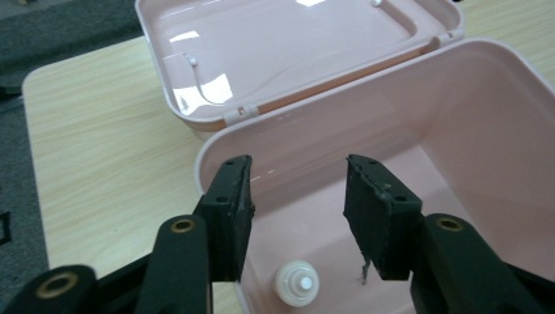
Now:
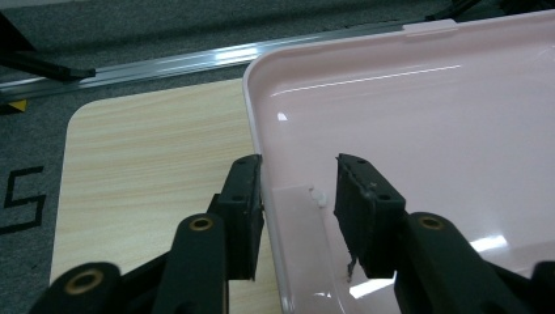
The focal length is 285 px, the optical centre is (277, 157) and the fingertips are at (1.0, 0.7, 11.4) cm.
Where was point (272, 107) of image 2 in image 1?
[165, 26]
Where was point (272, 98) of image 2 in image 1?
[162, 19]
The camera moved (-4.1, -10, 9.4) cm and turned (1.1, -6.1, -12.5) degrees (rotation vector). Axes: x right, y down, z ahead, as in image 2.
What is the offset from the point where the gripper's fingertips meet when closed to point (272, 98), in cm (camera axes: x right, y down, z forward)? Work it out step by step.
In image 1: (162, 19)
Lens distortion: small
With the camera's turn undone = (162, 19) rotated by (-1.1, 6.1, 12.5) degrees = (227, 12)
Parallax in y = 12 − 98 = -86 px
Pixels from centre = 12 − 157 = -145 px
Depth = (focal length × move down − pixels from centre × move ahead) ÷ parallax = (285 × (-10) − (-145) × 9.4) ÷ (-86) = (-2850 − (-1363)) ÷ (-86) = -1487 ÷ (-86) = 17.3 cm
Right of the camera = (x − centre x) × depth ÷ focal length = (272 − 277) × 17.3 ÷ 285 = -0.3 cm
Down from the camera = (y − centre y) × depth ÷ focal length = (98 − 157) × 17.3 ÷ 285 = -3.6 cm
From the fingertips = (right, down, depth) − fingertips = (-0.3, -3.6, 17.3) − (1.0, 0.7, 11.4) = (-1.3, -4.3, 5.9) cm
Between the fingers? no
